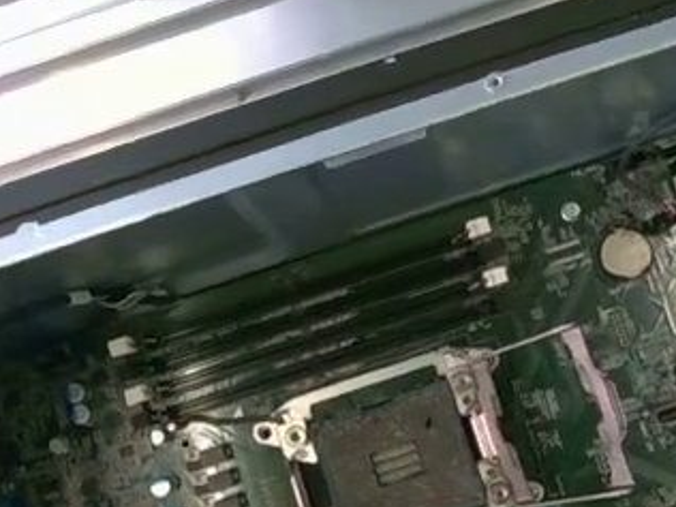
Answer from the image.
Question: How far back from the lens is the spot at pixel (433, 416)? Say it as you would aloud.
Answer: Thirteen inches.

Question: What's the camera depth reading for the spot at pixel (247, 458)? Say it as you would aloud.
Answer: Thirteen inches.

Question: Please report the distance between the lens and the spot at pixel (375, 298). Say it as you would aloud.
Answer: Fourteen inches.

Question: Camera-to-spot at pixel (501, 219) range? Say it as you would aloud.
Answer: Fourteen inches.

